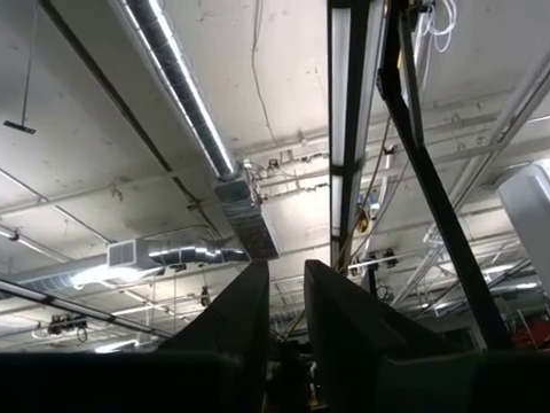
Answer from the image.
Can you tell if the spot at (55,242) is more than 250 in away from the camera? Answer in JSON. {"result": false}
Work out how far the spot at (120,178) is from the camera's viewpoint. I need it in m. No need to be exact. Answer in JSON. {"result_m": 2.22}
